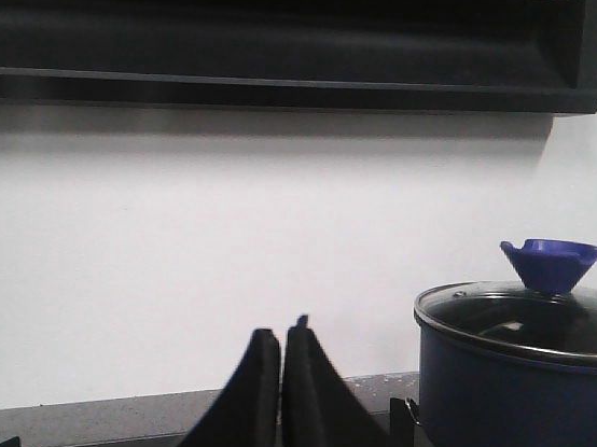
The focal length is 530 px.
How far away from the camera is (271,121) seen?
0.573 meters

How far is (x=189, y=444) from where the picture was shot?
2.55 inches

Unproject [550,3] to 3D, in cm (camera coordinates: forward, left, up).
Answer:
(58.4, -27.4, 23.9)

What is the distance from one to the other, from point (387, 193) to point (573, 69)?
0.779 feet

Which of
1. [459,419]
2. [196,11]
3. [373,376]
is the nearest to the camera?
[459,419]

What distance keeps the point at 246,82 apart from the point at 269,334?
0.418 m

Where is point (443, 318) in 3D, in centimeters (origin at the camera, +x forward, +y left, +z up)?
(36.1, -9.7, -6.4)

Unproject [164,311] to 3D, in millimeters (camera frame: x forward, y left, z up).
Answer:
(565, 144, -95)

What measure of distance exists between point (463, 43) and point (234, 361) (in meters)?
0.432

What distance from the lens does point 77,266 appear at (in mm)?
537

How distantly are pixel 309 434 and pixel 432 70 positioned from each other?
0.543 metres

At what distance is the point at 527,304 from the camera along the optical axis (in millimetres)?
371

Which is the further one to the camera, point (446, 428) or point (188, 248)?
point (188, 248)

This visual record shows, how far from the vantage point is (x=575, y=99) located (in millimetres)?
586

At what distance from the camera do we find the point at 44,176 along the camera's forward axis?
51.9cm

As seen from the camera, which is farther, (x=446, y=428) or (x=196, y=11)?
(x=196, y=11)

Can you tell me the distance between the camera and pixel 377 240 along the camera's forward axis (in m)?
0.621

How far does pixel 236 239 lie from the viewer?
57.6 cm

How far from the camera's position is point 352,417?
0.072 metres

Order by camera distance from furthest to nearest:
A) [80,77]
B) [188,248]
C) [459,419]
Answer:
[188,248] > [80,77] > [459,419]

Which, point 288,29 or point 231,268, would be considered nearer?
point 288,29

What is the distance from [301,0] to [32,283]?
1.284 ft

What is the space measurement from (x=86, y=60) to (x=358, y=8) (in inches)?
10.79
